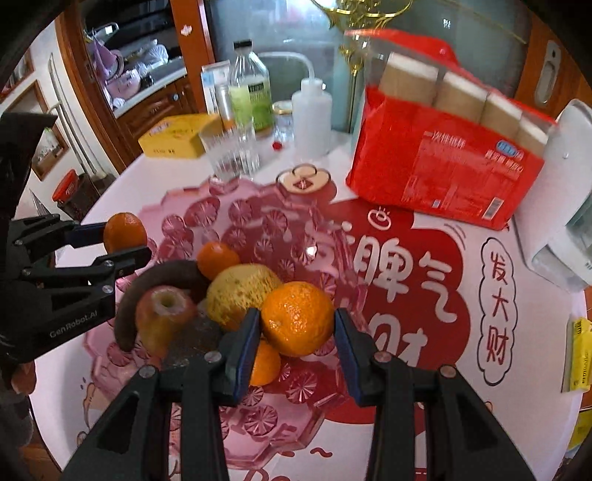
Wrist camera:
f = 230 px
Which of pixel [367, 168] and pixel [298, 70] is at the greater distance from the camera? Format: JSON Answer: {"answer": "pixel [298, 70]"}
depth of pixel [328, 333]
[cm] Roughly is fine. Format: JSON Answer: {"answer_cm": 11}
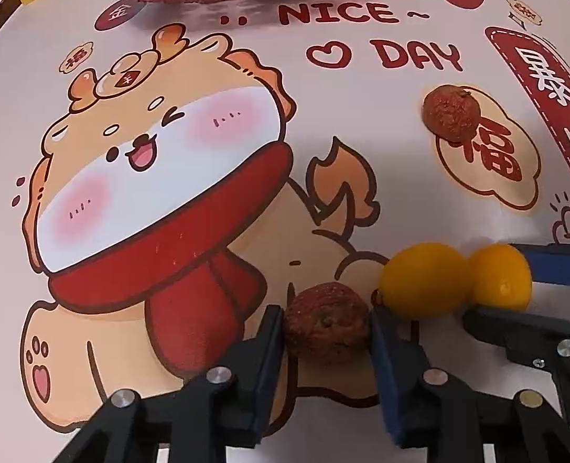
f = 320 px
Which of pixel [53, 305] and pixel [433, 373] is at the greater distance from the camera? Format: JSON Answer: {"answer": "pixel [53, 305]"}
depth of pixel [438, 117]
[cm] Roughly is fine. Format: JSON Answer: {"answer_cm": 15}
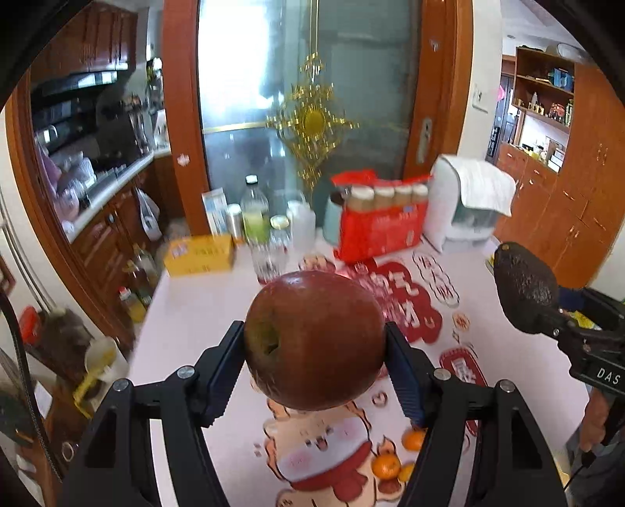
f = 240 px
Which of pixel [454, 91] and pixel [301, 323] is at the greater distance from the camera? Format: JSON Answer: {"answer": "pixel [454, 91]"}
depth of pixel [382, 263]
[cm] Roughly is fine. Format: JSON Answer: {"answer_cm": 64}
